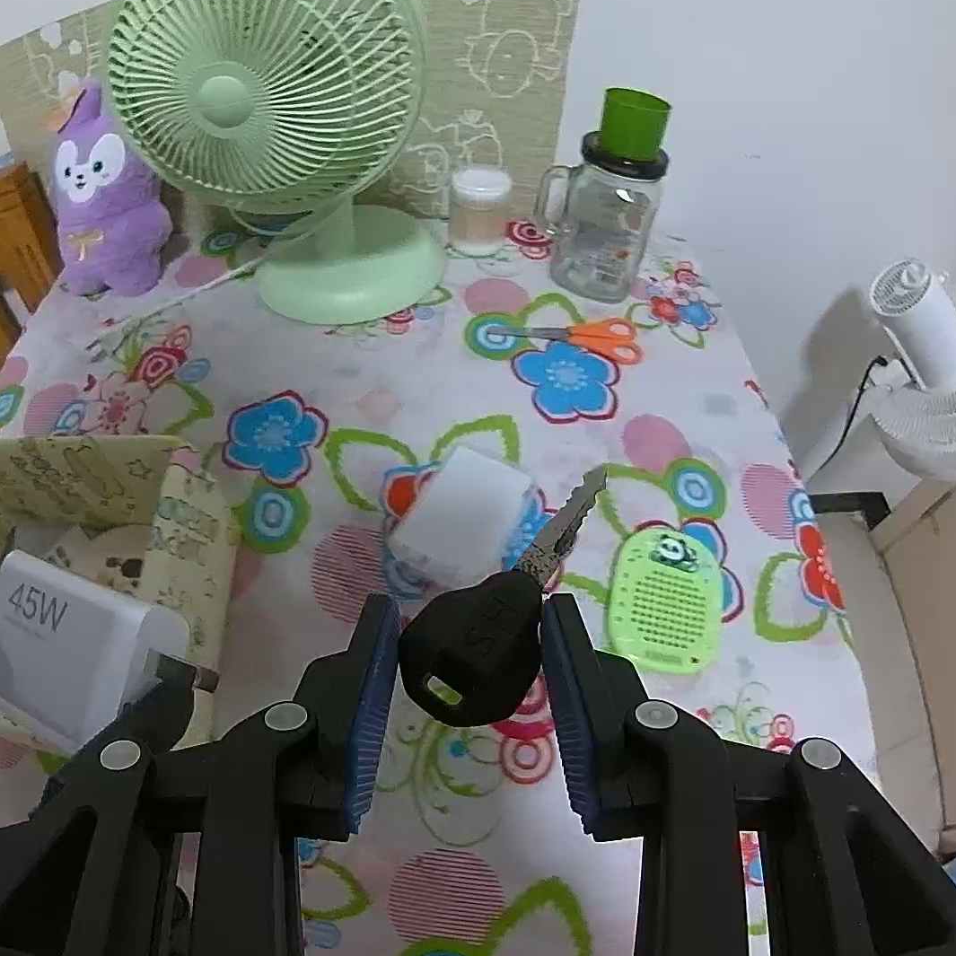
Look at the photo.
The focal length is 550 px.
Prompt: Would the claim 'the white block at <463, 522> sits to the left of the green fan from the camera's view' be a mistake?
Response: yes

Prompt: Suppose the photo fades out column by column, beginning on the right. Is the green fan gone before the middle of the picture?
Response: no

